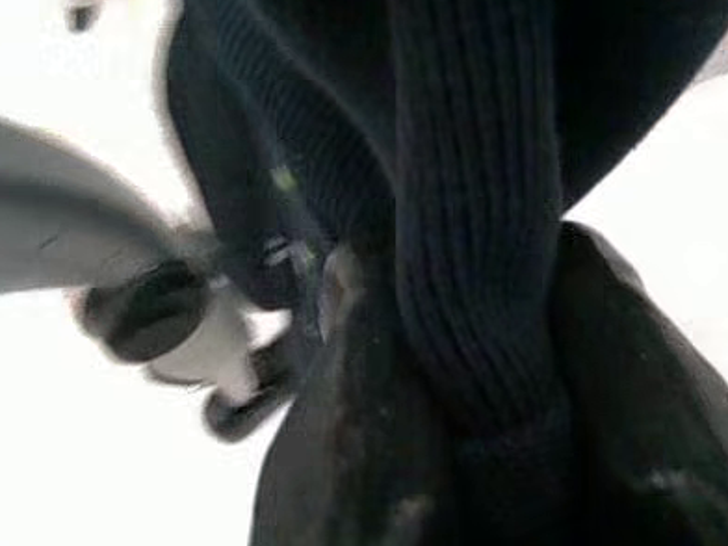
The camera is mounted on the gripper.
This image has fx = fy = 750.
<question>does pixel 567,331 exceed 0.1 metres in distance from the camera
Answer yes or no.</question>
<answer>no</answer>
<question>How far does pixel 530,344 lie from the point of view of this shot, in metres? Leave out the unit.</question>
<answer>0.063</answer>
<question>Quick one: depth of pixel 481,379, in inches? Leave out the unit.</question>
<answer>2.4</answer>
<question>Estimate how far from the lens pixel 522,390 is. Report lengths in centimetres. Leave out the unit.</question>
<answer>6.2</answer>
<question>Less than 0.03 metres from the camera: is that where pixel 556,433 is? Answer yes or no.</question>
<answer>no</answer>
